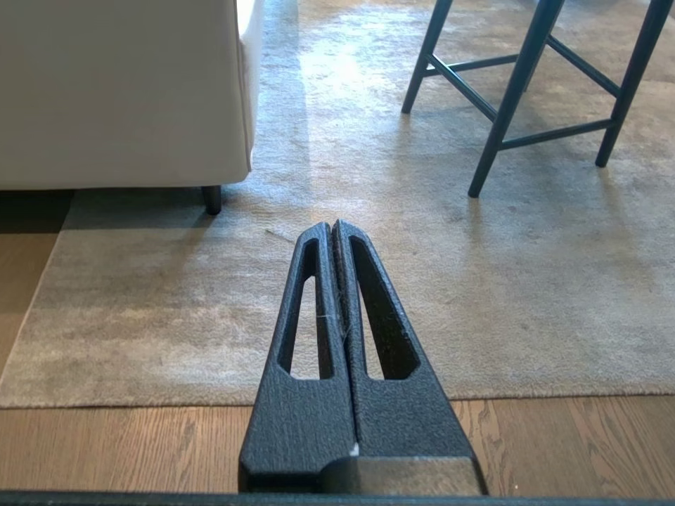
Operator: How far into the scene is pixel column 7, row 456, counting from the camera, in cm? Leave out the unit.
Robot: 66.8
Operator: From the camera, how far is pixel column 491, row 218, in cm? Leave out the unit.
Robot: 107.4
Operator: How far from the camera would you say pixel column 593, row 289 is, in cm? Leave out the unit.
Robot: 96.5
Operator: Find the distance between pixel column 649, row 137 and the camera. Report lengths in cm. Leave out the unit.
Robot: 131.5
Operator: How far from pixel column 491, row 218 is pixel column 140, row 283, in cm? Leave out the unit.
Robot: 78.2
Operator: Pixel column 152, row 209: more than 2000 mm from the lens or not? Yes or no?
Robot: No
